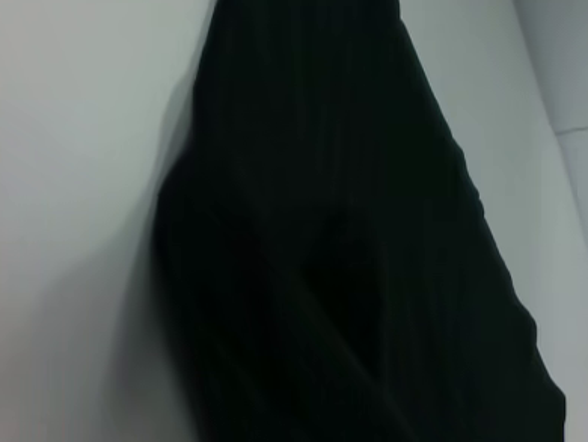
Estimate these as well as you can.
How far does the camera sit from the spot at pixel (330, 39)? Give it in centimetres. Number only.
38.6
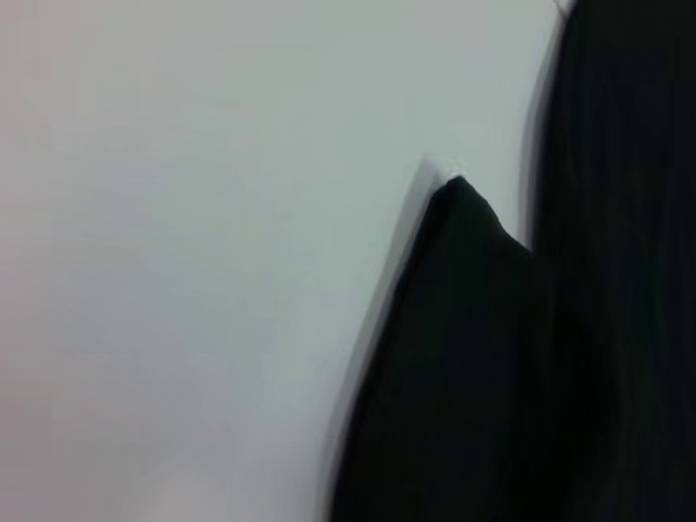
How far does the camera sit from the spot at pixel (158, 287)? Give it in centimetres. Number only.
17.9
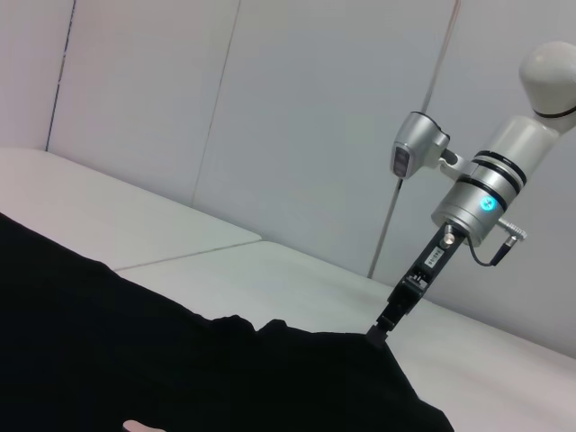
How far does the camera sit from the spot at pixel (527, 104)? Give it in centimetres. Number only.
76.7
